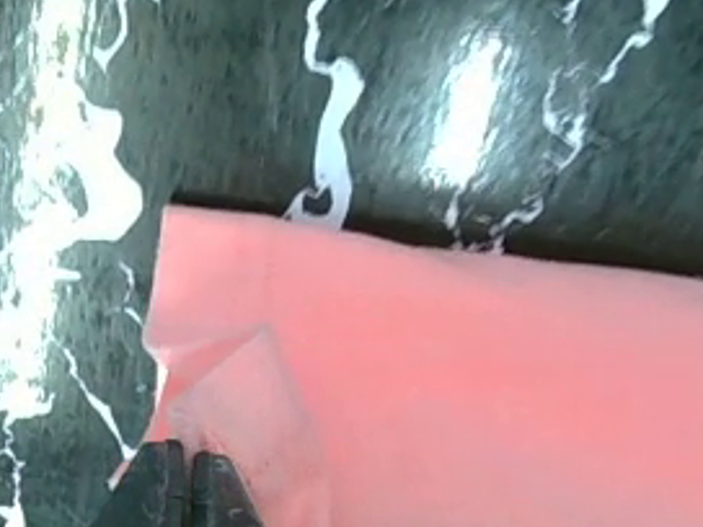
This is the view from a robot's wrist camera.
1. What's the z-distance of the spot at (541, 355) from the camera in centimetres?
22.0 centimeters
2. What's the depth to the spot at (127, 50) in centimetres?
21.5 centimeters
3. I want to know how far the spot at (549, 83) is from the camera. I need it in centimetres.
22.3 centimeters
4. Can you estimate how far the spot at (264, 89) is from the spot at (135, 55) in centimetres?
2.9 centimeters
